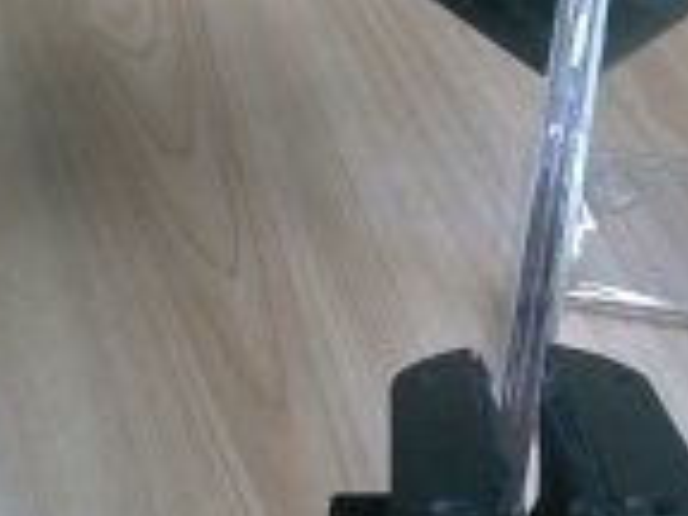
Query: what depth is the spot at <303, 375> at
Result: 0.253m.
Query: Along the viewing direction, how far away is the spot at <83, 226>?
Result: 0.279m.
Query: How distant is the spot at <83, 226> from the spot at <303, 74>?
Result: 0.074m.
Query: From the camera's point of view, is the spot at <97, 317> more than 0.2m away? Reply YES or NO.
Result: YES.
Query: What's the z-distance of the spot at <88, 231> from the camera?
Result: 0.278m.
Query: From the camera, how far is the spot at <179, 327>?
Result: 0.262m.
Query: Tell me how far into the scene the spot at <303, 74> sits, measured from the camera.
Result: 0.298m.
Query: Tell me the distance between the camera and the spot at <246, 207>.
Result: 0.278m.
